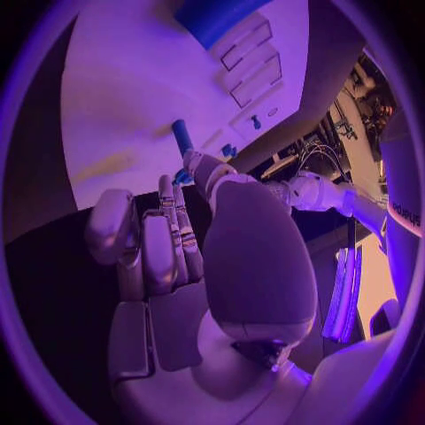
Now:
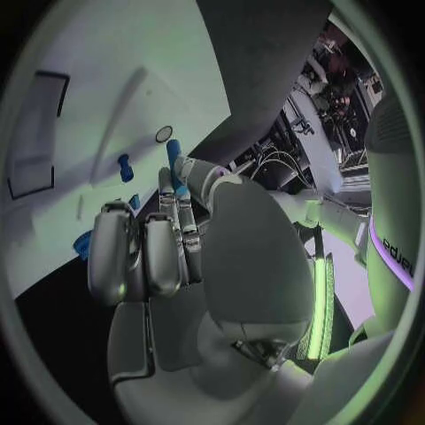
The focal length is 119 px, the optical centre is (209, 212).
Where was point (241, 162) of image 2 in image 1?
[284, 155]
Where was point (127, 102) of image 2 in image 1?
[271, 91]
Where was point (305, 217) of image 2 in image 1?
[342, 205]
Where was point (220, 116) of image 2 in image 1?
[292, 110]
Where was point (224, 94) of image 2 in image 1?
[299, 98]
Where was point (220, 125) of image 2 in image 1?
[290, 116]
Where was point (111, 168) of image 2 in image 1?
[246, 119]
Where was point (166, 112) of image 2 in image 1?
[277, 102]
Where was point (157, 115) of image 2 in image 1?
[274, 101]
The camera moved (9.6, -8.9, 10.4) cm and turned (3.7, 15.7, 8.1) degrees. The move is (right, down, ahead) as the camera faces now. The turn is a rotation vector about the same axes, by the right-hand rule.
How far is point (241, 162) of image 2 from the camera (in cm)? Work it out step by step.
Same point in image 1: (284, 155)
Lens distortion: too large to triangulate
Depth by eye ~ 136.5 cm
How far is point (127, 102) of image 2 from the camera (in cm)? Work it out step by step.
Same point in image 1: (271, 91)
Lens distortion: too large to triangulate
Depth by eye ~ 6.0 cm
